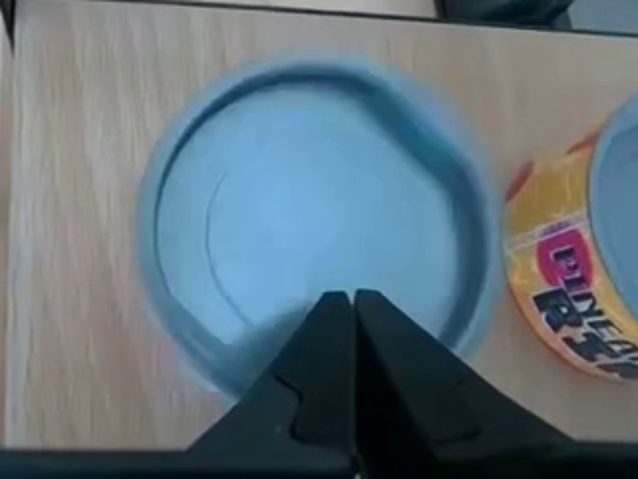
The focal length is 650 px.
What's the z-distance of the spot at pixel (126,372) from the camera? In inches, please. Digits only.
4.8
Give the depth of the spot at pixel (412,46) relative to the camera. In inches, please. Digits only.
6.3
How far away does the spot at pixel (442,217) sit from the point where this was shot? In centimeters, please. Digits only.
14.3
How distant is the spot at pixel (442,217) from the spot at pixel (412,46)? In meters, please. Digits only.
0.047
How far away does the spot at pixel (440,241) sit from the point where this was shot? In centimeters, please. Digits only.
14.2
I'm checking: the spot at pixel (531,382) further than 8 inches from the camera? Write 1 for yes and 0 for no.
0
